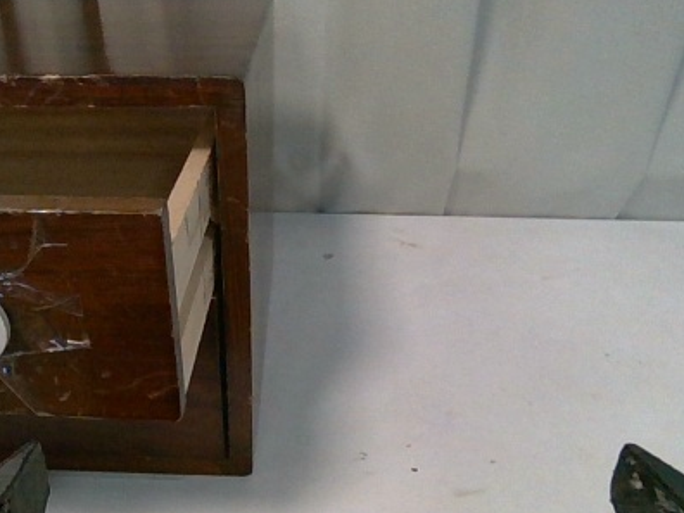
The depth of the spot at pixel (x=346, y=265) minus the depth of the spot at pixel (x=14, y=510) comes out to 51 centimetres.
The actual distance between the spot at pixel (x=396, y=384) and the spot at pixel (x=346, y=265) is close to 16 centimetres.
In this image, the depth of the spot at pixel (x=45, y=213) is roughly 19 centimetres.
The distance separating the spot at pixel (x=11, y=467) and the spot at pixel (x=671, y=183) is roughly 69 centimetres.
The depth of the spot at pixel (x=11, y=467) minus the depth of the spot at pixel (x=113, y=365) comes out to -13 centimetres.
